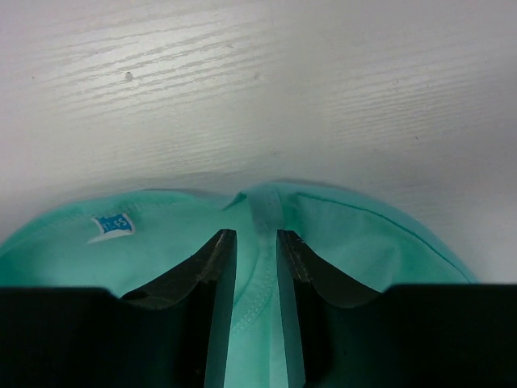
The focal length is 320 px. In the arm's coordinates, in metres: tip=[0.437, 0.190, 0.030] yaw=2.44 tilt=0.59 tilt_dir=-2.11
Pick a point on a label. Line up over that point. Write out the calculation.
Label: pixel (117, 225)
Spot straight below the gripper: (259, 224)
Error right in the image ≈ -0.081 m
Error up in the image ≈ -0.006 m
Image right, in the arm's axes = (cos(yaw), sin(yaw)) = (cos(2.44), sin(2.44)) = (-0.764, 0.645)
Image up, in the arm's axes = (-sin(yaw), cos(yaw)) = (-0.645, -0.764)
Move = error right × image right + error up × image up = -0.081 × (-0.764, 0.645) + (-0.006) × (-0.645, -0.764) = (0.066, -0.048) m
Target = tip + move = (0.437, 0.190) + (0.066, -0.048) = (0.503, 0.142) m
Length of the move = √(0.066² + (-0.048)²) = 0.082 m
Lined up already (within 0.02 m)? 0.082 ≥ 0.02, so no
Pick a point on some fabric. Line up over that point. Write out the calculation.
Fabric: pixel (151, 229)
Spot straight below the gripper: (259, 224)
Error right in the image ≈ -0.062 m
Error up in the image ≈ -0.008 m
Image right, in the arm's axes = (cos(yaw), sin(yaw)) = (cos(2.44), sin(2.44)) = (-0.764, 0.645)
Image up, in the arm's axes = (-sin(yaw), cos(yaw)) = (-0.645, -0.764)
Move = error right × image right + error up × image up = -0.062 × (-0.764, 0.645) + (-0.008) × (-0.645, -0.764) = (0.053, -0.034) m
Target = tip + move = (0.437, 0.190) + (0.053, -0.034) = (0.490, 0.156) m
Length of the move = √(0.053² + (-0.034)²) = 0.063 m
Lined up already (within 0.02 m)? 0.063 ≥ 0.02, so no
